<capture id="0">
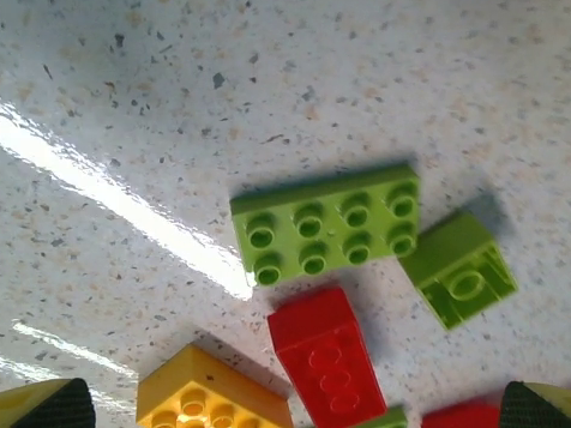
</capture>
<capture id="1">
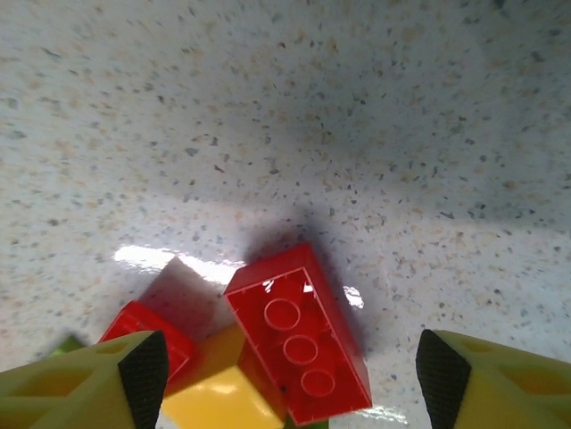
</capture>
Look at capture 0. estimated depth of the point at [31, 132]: 132mm
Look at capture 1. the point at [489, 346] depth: 77mm
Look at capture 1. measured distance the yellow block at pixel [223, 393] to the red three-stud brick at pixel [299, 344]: 33mm
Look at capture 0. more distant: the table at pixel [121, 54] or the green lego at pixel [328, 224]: the green lego
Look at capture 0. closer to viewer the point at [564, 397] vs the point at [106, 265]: the point at [564, 397]
